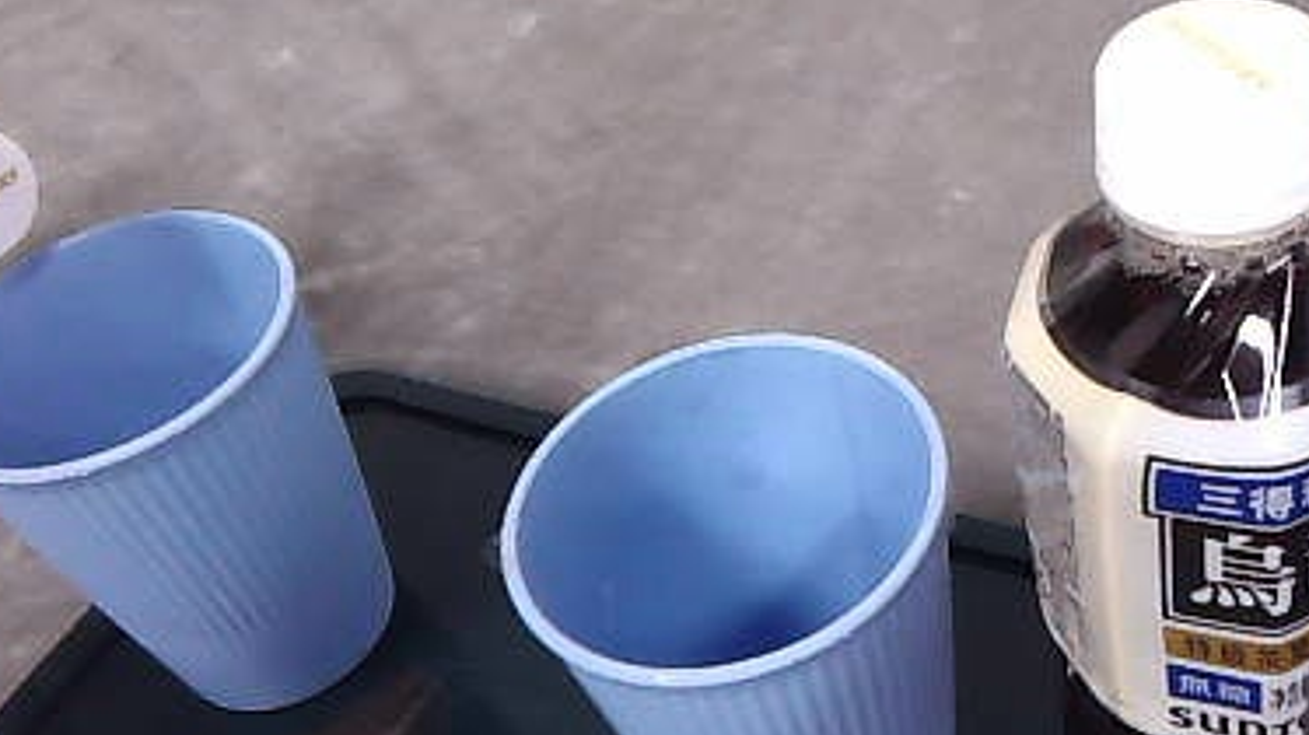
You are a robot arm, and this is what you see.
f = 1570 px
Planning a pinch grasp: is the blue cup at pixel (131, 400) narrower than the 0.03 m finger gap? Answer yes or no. No.
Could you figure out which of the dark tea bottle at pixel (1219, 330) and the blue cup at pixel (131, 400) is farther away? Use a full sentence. Out of the dark tea bottle at pixel (1219, 330) and the blue cup at pixel (131, 400), the one further from the camera is the blue cup.
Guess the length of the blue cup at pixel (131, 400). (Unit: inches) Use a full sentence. The longest side of the blue cup at pixel (131, 400) is approximately 4.7 in.
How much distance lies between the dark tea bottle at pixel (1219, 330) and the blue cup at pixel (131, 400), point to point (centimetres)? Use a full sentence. In the real scene, the dark tea bottle at pixel (1219, 330) and the blue cup at pixel (131, 400) are separated by 29.1 cm, point to point.
